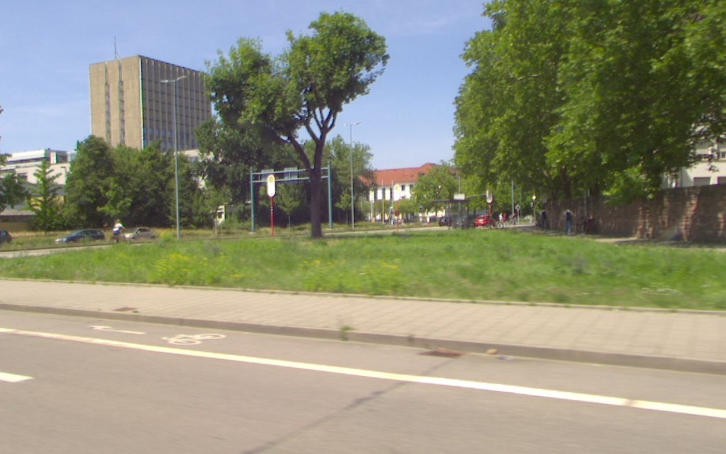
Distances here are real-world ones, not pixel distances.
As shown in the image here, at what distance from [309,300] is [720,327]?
6.49 meters

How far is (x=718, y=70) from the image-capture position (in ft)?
81.3

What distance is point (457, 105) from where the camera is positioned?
45361 mm

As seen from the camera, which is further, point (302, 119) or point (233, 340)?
point (302, 119)

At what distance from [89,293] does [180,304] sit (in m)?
3.10

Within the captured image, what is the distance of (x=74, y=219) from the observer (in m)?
72.5

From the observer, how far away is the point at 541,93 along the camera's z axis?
39.8 metres

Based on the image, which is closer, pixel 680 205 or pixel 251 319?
pixel 251 319

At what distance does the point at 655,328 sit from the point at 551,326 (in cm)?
129

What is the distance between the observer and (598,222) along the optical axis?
4176 cm

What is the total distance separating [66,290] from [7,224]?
2685 inches

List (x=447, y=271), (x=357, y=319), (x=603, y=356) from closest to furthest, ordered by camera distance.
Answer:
(x=603, y=356)
(x=357, y=319)
(x=447, y=271)

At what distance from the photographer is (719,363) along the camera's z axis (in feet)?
23.7

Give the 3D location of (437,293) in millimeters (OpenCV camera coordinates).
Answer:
(1346, 1164, 12299)

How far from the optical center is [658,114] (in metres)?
29.3

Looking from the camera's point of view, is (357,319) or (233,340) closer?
(233,340)

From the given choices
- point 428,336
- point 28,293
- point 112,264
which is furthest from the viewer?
point 112,264

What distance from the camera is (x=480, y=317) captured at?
399 inches

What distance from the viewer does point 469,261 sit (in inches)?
768

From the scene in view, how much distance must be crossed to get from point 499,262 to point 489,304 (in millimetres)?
8983

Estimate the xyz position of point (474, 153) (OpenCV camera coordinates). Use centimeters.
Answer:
(789, -510, 4858)

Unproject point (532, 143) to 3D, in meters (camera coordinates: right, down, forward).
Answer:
(10.22, -4.88, 41.60)

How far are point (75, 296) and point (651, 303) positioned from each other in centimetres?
1092
